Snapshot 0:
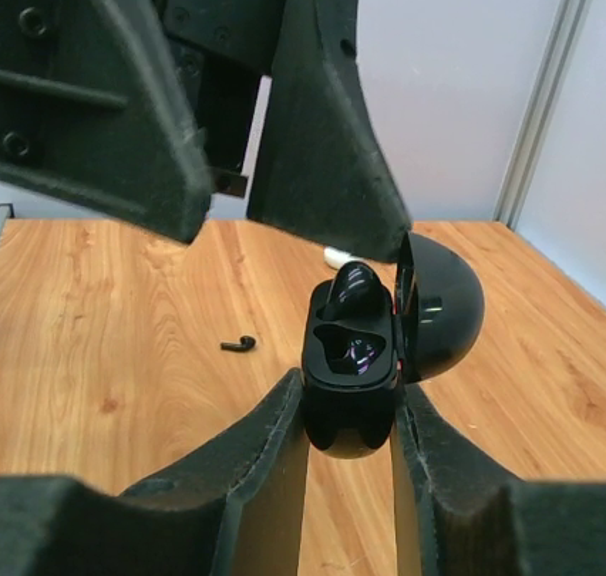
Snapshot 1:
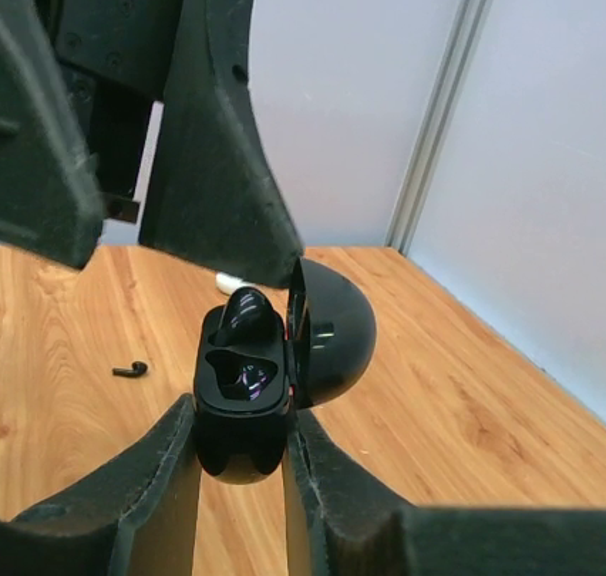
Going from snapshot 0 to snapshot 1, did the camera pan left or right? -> right
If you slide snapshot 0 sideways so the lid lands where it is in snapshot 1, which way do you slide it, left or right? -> left
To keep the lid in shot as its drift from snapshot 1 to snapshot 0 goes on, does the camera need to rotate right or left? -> right
